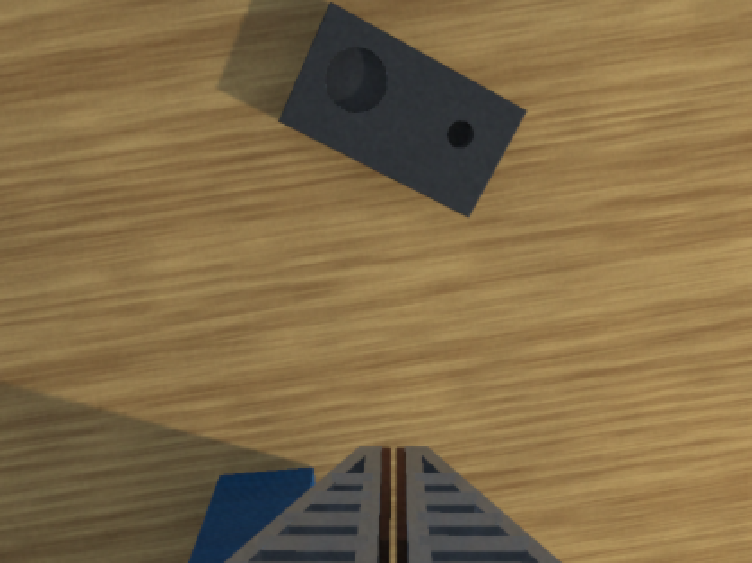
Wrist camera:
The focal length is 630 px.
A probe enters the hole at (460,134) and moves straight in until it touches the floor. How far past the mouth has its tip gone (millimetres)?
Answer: 7 mm.
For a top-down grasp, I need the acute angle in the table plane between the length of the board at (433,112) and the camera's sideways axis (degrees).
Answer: 26 degrees.
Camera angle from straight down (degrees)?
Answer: 17 degrees.
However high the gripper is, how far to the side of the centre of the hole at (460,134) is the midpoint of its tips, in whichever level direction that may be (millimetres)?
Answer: 67 mm.
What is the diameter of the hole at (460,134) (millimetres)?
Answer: 8 mm.
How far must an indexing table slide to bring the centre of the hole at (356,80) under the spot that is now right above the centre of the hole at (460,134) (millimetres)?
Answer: 35 mm.
